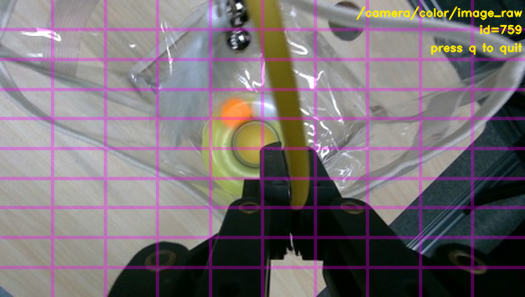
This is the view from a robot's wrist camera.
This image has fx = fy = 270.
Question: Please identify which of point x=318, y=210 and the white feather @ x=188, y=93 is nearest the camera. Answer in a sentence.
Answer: Point x=318, y=210 is the nearer one.

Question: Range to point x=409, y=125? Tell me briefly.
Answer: Looks like 14.6 inches.

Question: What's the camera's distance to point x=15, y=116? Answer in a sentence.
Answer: The depth is 11.5 inches.

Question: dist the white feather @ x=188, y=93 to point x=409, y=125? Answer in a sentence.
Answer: They're about 11.7 inches apart.

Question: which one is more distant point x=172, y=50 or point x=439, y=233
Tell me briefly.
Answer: Probably point x=439, y=233.

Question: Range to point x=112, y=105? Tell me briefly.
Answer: Estimated at 12.1 inches.

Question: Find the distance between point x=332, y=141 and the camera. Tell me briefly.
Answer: Around 13.7 inches.

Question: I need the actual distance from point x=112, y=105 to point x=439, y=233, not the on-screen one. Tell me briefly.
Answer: Estimated: 51.8 inches.

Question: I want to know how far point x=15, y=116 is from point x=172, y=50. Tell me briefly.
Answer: 7.3 inches or so.

